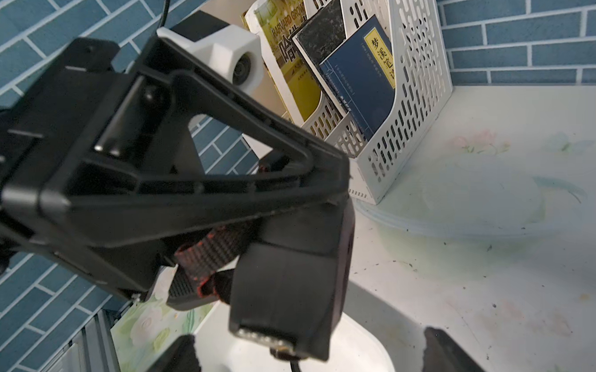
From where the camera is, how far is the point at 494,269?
329mm

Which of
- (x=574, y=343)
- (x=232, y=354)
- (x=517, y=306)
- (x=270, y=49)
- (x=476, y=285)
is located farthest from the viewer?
(x=270, y=49)

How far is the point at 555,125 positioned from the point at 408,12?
0.816 feet

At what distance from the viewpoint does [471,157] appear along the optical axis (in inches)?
17.14

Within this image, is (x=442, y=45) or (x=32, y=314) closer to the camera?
(x=442, y=45)

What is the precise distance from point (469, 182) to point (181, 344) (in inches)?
16.67

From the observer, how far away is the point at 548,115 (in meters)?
0.417

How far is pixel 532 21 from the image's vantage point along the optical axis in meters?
0.432

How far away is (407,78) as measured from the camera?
0.439 metres

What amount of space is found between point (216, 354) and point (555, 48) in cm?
63.4

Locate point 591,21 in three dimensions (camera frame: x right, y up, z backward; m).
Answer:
(0.396, 0.209, -0.388)

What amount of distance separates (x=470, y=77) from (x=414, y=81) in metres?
0.188

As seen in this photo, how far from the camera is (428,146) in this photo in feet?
1.601

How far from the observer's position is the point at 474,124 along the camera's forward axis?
473mm

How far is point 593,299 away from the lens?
0.274m

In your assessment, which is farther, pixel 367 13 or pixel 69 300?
pixel 69 300

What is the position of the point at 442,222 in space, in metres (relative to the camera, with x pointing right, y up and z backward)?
(0.190, -0.044, -0.393)

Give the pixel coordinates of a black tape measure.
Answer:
[287,287]
